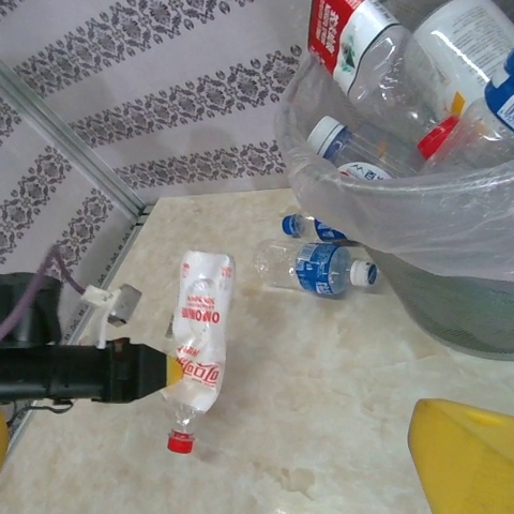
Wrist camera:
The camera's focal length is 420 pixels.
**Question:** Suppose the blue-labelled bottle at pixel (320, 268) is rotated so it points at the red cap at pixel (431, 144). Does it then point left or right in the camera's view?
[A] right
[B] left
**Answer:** [A]

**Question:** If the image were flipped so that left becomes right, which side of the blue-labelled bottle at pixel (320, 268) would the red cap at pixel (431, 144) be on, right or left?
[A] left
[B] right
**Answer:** [A]

